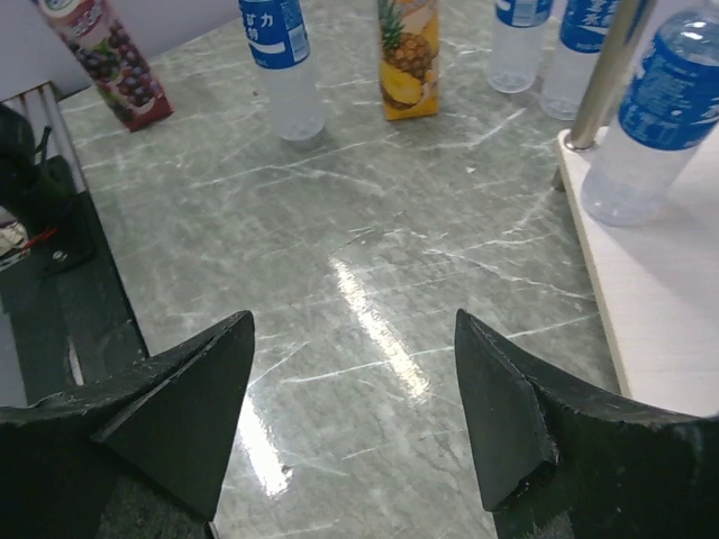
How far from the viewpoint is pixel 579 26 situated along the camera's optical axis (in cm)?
45.3

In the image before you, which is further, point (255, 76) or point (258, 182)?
point (255, 76)

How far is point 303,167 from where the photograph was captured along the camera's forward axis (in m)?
0.562

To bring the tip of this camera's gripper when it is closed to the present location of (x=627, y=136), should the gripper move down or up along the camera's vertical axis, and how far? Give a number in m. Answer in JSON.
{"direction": "up", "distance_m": 0.116}

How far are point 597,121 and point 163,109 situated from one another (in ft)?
1.850

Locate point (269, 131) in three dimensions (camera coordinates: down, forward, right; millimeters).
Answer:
(-185, 603, -135)

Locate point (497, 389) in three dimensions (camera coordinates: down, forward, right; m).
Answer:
(0.027, 0.097, 0.028)

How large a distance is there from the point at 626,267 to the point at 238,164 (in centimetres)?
46.1

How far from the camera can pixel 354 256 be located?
0.489 m

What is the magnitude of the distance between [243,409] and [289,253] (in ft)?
0.572

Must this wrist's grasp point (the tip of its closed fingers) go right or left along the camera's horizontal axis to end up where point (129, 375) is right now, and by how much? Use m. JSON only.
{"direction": "left", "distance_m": 0.044}

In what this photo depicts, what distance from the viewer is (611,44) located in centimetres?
35.1

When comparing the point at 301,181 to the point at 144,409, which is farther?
the point at 301,181

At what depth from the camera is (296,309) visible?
465 millimetres

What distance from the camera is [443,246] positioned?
0.482m

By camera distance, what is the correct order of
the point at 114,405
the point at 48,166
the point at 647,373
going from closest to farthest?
1. the point at 114,405
2. the point at 647,373
3. the point at 48,166

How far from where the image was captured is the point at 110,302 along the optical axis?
1.608 feet

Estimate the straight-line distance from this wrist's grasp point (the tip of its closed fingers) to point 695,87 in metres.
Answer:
0.279

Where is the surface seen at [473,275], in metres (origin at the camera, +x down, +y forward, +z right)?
(0.009, 0.461, 0.110)

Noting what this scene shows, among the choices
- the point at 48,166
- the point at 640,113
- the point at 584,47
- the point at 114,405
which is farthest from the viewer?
the point at 48,166

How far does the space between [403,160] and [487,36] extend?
269 mm

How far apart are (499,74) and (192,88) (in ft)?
1.476

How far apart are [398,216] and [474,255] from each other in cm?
9.9

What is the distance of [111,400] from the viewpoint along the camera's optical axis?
0.245ft

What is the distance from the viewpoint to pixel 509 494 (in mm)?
88

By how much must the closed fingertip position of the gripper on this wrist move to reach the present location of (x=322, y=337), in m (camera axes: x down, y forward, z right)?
(0.052, 0.296, -0.040)

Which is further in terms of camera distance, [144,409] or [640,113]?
[640,113]
